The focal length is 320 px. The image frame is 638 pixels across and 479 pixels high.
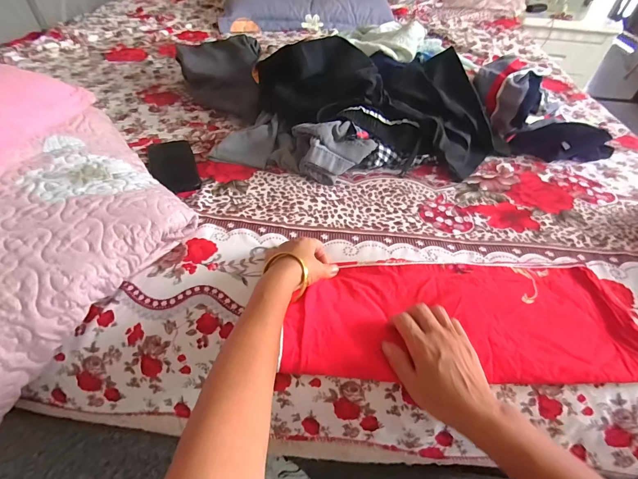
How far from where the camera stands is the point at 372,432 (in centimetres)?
35.4

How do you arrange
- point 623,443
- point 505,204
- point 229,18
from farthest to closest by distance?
point 229,18
point 505,204
point 623,443

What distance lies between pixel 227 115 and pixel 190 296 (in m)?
0.486

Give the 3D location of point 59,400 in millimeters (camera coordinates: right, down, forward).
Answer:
(-298, 185, 374)

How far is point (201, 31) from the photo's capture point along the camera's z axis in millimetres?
1126

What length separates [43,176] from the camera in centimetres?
42.8

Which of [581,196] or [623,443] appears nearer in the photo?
[623,443]

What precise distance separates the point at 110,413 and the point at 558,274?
0.592m

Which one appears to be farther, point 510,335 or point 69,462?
point 69,462

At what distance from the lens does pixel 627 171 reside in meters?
0.665

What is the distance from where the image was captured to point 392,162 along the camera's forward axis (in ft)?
2.101

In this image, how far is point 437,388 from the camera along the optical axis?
308 millimetres

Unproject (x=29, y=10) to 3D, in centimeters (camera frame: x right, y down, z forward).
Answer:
(-112.0, -88.7, 125.8)

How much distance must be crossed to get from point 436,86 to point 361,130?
0.186 m

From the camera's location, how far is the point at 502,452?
272 mm

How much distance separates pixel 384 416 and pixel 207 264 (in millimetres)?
285

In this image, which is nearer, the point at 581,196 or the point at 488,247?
the point at 488,247

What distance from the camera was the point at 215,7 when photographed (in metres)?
1.279

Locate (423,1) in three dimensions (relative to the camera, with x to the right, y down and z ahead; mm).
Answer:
(459, -1044, 1427)

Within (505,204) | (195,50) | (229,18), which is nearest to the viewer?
(505,204)

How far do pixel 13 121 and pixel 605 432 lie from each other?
83.2 cm

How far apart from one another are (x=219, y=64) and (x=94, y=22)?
0.724 m

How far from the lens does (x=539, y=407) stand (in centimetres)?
35.2
